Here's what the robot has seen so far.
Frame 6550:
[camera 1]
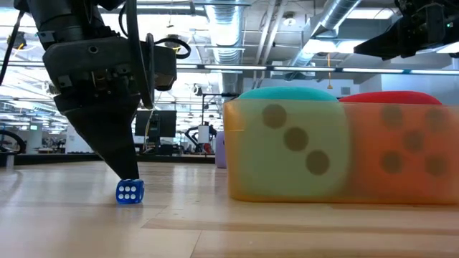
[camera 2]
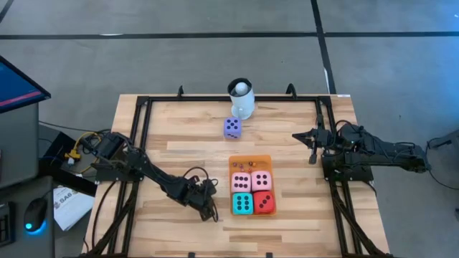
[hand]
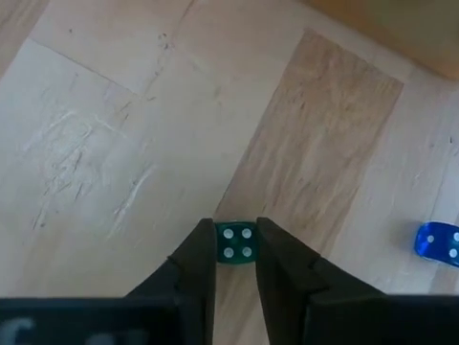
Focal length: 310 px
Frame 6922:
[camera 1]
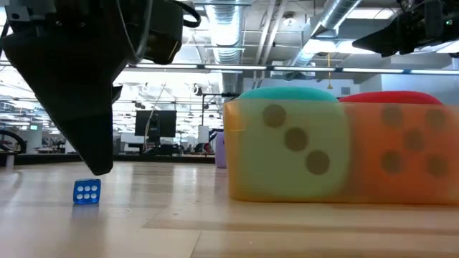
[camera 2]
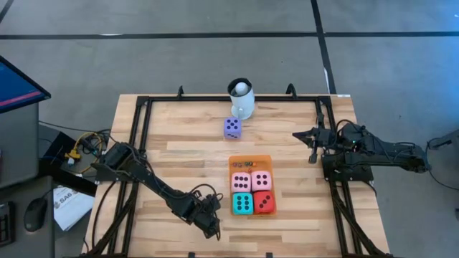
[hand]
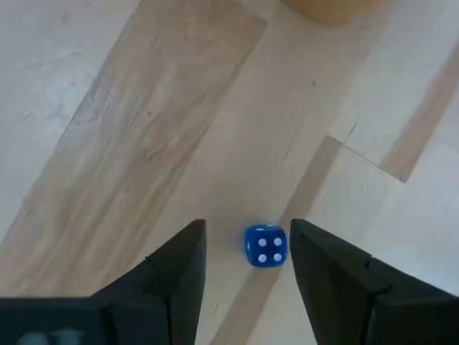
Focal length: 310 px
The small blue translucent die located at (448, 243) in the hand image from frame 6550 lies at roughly 0.115 m from the camera.
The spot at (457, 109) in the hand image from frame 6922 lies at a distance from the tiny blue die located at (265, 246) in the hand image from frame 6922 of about 0.108 m.
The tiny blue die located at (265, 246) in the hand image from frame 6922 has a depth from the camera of 0.118 m.
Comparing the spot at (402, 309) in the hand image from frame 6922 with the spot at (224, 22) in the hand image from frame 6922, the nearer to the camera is the spot at (402, 309) in the hand image from frame 6922.
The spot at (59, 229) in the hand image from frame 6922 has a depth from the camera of 0.115 m.
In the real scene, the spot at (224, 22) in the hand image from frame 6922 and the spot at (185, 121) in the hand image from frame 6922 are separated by 0.042 m, point to point.
